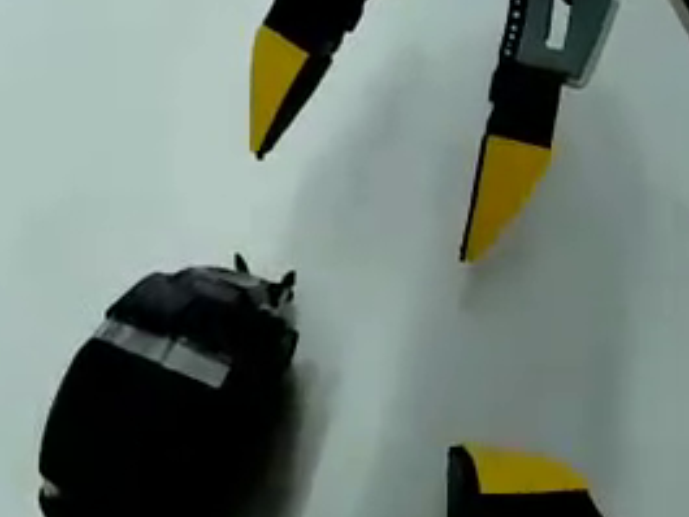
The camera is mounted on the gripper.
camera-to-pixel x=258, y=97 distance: 19 centimetres
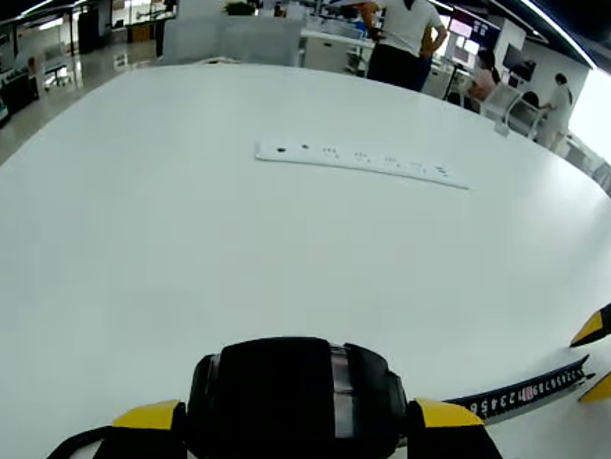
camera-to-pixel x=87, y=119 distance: 41 centimetres
